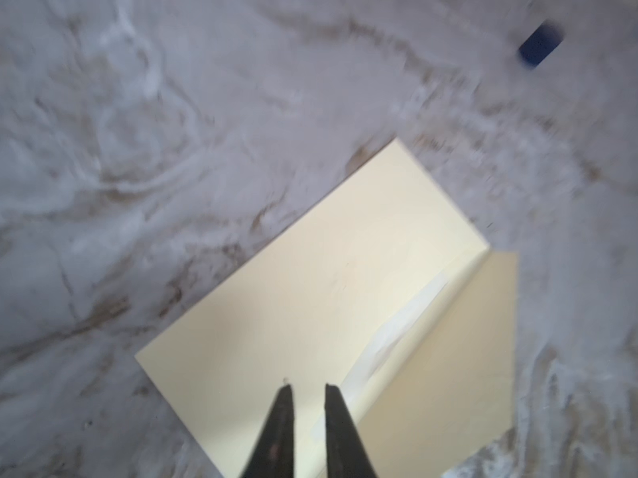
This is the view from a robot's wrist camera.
If this shot were printed on clear film and looked at from the front, would the pale cream envelope appear on the right or left of the blue cap located at (540, 44)?
Answer: left
If the pale cream envelope were moved to exactly where the blue cap located at (540, 44) is, would it look bigger in the photo?
Answer: no
To wedge a folded napkin into the gap between the blue cap located at (540, 44) and the pale cream envelope, which side of the blue cap located at (540, 44) should it go against, from the camera's view: left or right?
Answer: left
Moving the blue cap located at (540, 44) and the pale cream envelope only sideways so that one eclipses the other as seen from the camera, which gets eclipsed, the pale cream envelope or the blue cap located at (540, 44)?
Answer: the blue cap
